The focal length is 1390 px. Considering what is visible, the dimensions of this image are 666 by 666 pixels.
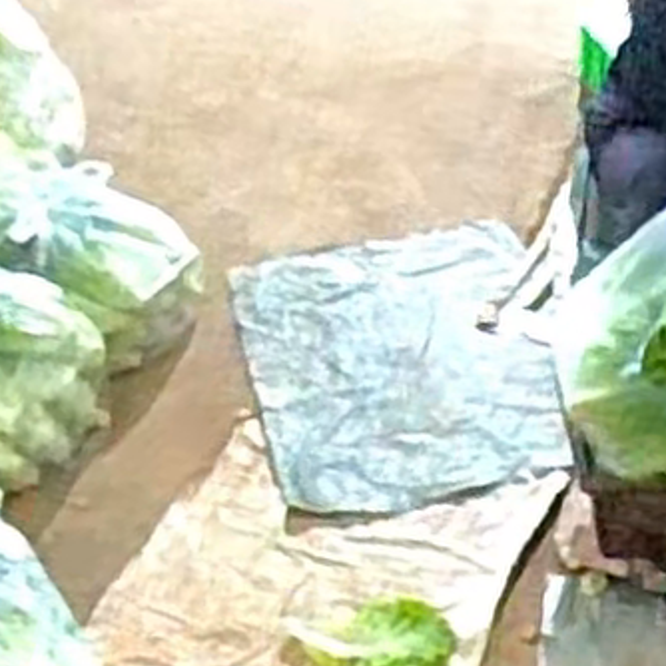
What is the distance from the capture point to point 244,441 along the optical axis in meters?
2.075

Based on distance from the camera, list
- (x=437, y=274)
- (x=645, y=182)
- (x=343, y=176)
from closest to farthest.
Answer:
(x=645, y=182) < (x=437, y=274) < (x=343, y=176)

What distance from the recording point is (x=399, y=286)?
7.946 ft

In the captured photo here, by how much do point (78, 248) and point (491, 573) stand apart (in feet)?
2.784

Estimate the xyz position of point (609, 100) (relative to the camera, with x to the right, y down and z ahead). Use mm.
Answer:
(423, -356, 2099)

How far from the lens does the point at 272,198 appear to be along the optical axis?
108.17 inches

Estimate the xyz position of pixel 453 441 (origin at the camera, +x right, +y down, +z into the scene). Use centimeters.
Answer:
(17.9, 16.1, 206.5)

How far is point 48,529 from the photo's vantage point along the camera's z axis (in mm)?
1975

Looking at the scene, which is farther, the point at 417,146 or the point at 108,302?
the point at 417,146

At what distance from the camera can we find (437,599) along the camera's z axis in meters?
1.817

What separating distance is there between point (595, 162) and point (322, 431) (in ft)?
1.979

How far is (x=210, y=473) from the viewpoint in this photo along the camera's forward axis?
2030 mm

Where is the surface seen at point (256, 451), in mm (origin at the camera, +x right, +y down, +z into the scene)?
(-112, 174, 2057)

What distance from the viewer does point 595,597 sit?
5.977ft

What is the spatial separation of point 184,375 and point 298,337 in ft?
0.676

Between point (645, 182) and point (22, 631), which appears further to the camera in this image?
point (645, 182)

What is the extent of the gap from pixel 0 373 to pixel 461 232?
0.927 meters

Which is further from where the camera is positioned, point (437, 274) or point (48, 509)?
point (437, 274)

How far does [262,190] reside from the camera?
277.4cm

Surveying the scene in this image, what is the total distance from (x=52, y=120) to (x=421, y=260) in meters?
0.816

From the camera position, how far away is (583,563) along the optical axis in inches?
72.80

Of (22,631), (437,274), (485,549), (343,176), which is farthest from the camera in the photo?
(343,176)

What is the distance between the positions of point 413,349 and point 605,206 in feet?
1.263
